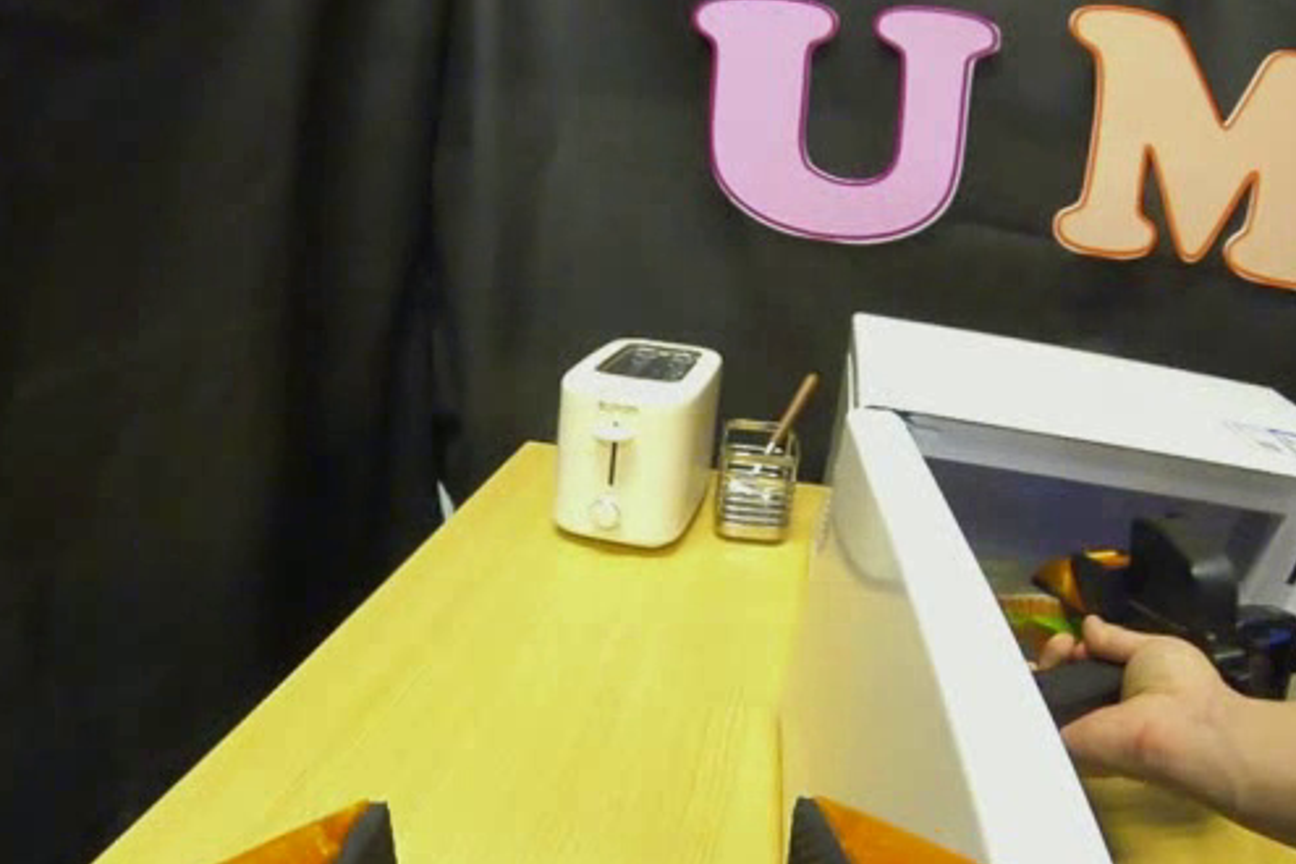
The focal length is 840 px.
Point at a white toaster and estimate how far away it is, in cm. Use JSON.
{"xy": [640, 391], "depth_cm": 67.4}
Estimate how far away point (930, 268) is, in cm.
79.6
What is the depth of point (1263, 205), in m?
0.63
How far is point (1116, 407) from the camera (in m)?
0.47
